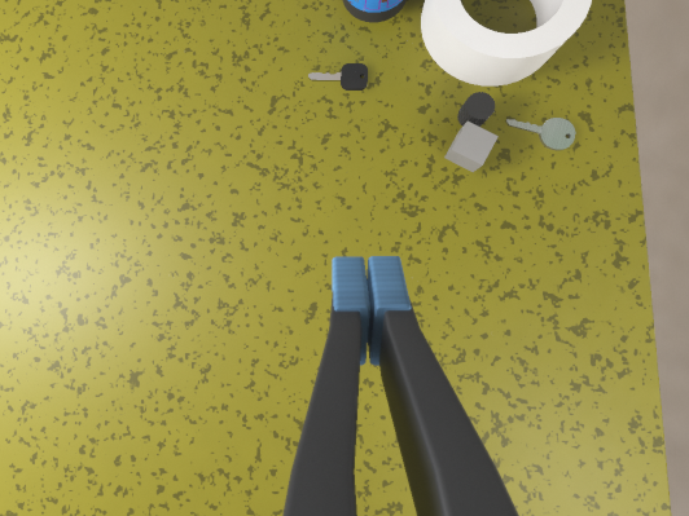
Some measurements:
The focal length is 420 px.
Question: Is the cube at [470, 146] still farther away than 40 cm along the line the tool tip is pointing? Answer yes or no.
Answer: No.

Question: What is the remaining forward travel for the fingers to reach the key at [549, 132]? (in cm)
Answer: About 22.8 cm.

Question: Nearest to the fingers out of the cap and point [148, 47]?
Answer: The cap.

Question: Please find the distance between the key at [346, 76] and the gripper's fingertips. (in cm)
Answer: About 27.7 cm.

Question: If you want to line up with the key at [549, 132], is it a left or a right move?
Answer: Right.

Question: What advance is still needed to bring the fingertips level with point [18, 139]? (in cm)
Answer: About 26.0 cm.

